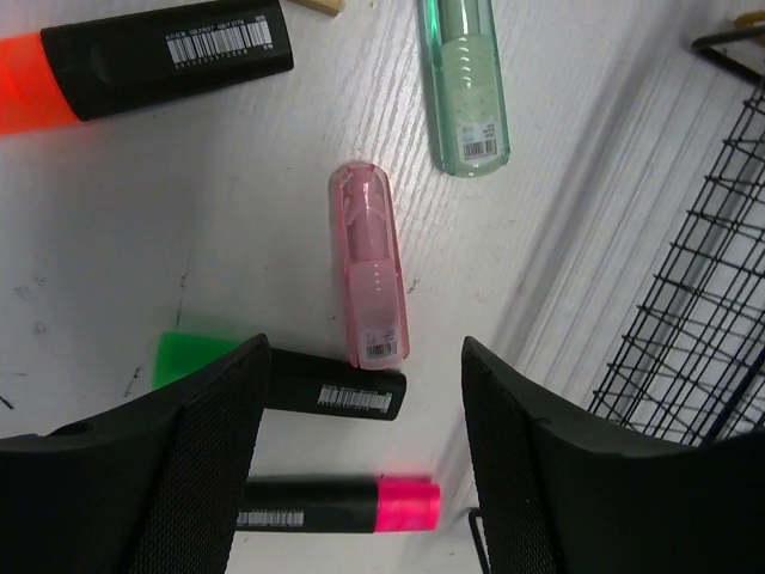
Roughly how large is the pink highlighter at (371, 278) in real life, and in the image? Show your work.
Actual size ≈ 8.5 cm
Endpoints: (360, 163), (381, 369)
Apparent size = √((381 − 360)² + (369 − 163)²) = 207 px
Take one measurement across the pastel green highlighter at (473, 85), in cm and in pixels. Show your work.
Actual size ≈ 2.4 cm
Endpoints: (435, 90), (501, 82)
Apparent size = √((501 − 435)² + (90 − 82)²) = 66 px
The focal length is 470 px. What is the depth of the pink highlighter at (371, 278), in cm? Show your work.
Depth = focal length × actual size / apparent size = 470 × 8.5 / 207 = 19.3 cm
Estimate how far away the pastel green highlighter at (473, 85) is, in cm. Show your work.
Depth = focal length × actual size / apparent size = 470 × 2.4 / 66 = 17.1 cm
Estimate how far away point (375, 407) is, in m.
0.21
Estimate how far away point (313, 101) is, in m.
0.17
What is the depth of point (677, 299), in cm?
23.1
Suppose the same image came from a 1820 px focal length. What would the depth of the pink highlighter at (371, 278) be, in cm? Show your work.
Depth = focal length × actual size / apparent size = 1820 × 8.5 / 207 = 74.7 cm
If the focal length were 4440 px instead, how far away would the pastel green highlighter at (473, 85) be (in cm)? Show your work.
Depth = focal length × actual size / apparent size = 4440 × 2.4 / 66 = 161.5 cm
